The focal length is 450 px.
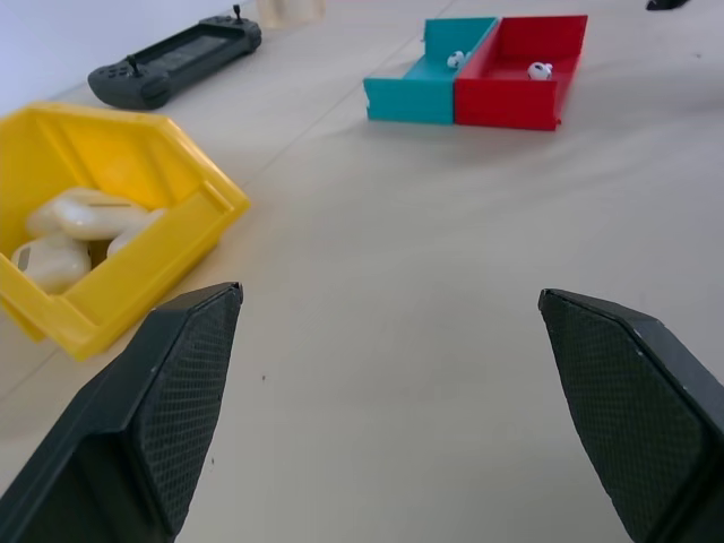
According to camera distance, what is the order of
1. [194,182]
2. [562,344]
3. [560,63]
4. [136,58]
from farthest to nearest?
[136,58] → [560,63] → [194,182] → [562,344]

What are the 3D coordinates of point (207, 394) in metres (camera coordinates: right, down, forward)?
(-0.027, 0.021, 0.078)

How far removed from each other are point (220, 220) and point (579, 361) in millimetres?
233

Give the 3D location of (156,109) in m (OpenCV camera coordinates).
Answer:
(-0.241, -0.195, 0.521)

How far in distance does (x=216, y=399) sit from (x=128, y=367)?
0.079ft

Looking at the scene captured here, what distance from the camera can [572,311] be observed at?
0.292ft

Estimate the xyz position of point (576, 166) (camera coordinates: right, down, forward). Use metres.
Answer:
(0.145, -0.073, 0.300)

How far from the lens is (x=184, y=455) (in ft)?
0.23

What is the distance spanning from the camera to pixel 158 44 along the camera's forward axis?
0.58 m

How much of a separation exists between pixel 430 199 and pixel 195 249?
0.15 meters

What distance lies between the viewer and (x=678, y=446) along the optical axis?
6.0cm

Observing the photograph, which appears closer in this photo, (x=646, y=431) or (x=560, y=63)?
(x=646, y=431)

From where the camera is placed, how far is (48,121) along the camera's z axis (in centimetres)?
32.7

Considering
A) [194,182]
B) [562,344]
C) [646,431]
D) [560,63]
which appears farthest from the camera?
[560,63]

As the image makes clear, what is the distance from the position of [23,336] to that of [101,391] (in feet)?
0.87

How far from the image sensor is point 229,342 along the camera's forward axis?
0.09 m

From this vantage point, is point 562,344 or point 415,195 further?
point 415,195

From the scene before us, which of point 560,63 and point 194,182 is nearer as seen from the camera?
point 194,182

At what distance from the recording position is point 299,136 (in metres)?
0.41

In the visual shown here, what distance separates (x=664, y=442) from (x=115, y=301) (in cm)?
24.3

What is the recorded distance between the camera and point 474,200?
291 millimetres

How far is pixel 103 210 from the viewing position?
0.29 meters

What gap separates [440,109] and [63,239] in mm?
295
